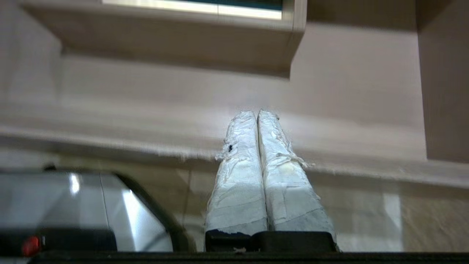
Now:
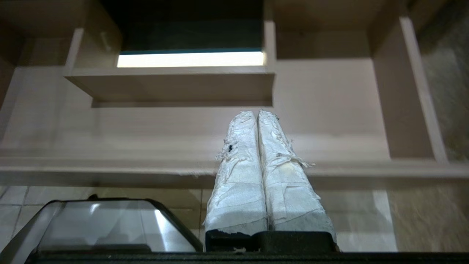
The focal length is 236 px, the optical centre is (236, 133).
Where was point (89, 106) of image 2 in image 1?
[56, 51]
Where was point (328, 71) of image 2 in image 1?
[360, 42]
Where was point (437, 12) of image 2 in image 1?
out of view
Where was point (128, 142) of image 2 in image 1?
[100, 103]
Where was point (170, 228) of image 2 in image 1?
[145, 217]
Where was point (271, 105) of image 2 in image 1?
[287, 77]
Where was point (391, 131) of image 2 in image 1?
[433, 125]
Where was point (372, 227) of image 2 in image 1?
[378, 232]
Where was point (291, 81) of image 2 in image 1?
[314, 49]
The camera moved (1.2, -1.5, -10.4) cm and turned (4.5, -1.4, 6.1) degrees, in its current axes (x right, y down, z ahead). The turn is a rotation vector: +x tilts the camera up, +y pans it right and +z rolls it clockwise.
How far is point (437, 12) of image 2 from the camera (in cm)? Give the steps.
Match in image 1: out of view, so can't triangulate
Estimated depth ≈ 49.1 cm
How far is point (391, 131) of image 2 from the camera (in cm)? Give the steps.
Match in image 1: (433, 125)
Lens distortion: small
Corrected for the turn = (433, 125) rotated by (-4.5, 1.4, -6.1) degrees = (441, 122)
Shift in x = 441 - 391 = 50 px
Pixels from centre = 441 - 236 = 205 px
Depth = (focal length · move right - pixels from centre · move ahead) / shift = (236 · 1.2 - 205 · (-10.4)) / 50 = (283.2 - (-2132)) / 50 = 2415.2 / 50 = 48.3 cm
